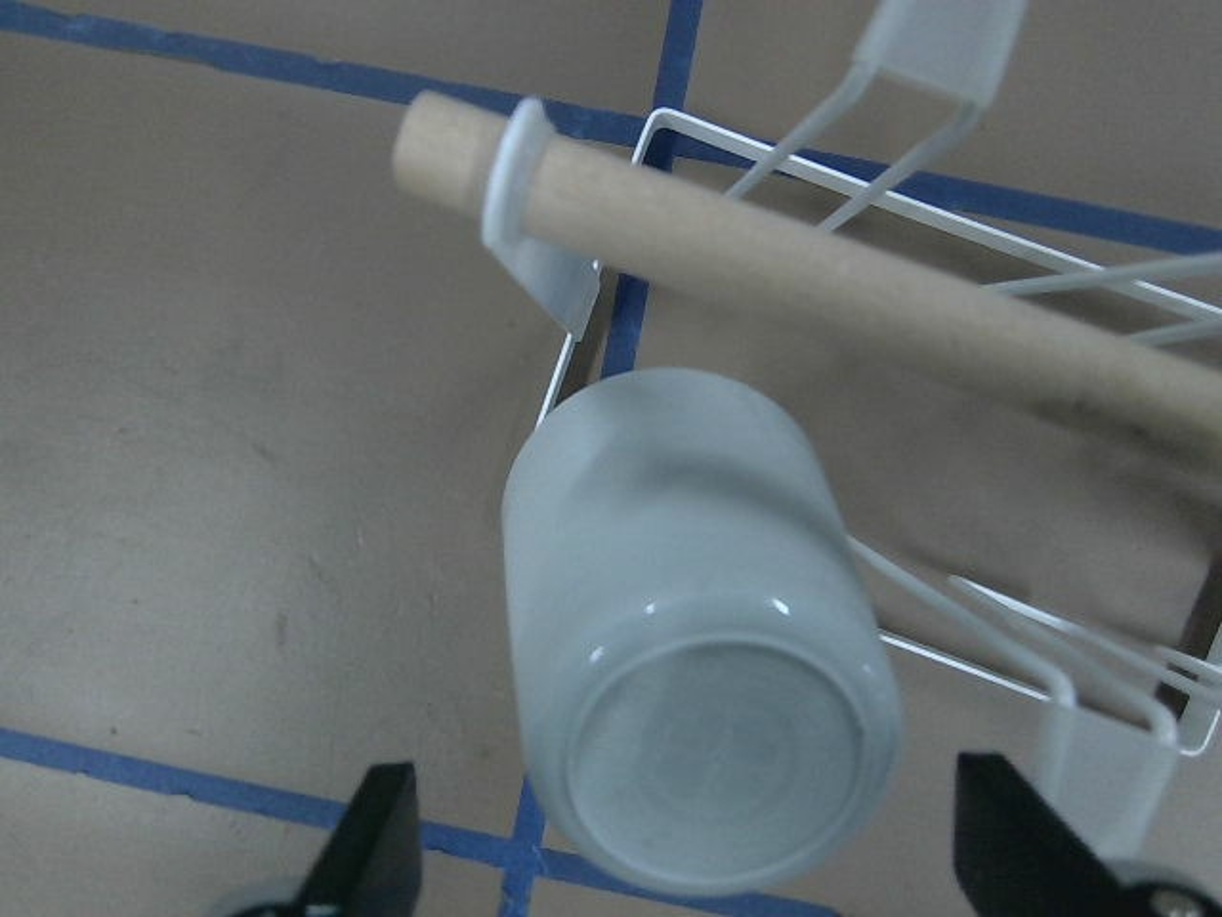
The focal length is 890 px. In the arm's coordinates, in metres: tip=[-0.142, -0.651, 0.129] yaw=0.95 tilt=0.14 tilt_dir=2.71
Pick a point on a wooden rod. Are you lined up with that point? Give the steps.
Wooden rod: at (722, 249)
Where the gripper would land: (680, 778)
Error right in the image ≈ 0.006 m
Error up in the image ≈ 0.083 m
Image right, in the arm's axes = (cos(yaw), sin(yaw)) = (cos(0.95), sin(0.95)) = (0.582, 0.813)
Image up, in the arm's axes = (-sin(yaw), cos(yaw)) = (-0.813, 0.582)
Move = error right · image right + error up · image up = 0.006 · (0.582, 0.813) + 0.083 · (-0.813, 0.582) = (-0.064, 0.053) m
Goal = tip + move = (-0.142, -0.651) + (-0.064, 0.053) = (-0.206, -0.598) m
Distance to move = √((-0.064)² + 0.053²) = 0.083 m
Lined up (within 0.02 m)? 0.083 ≥ 0.02, so no
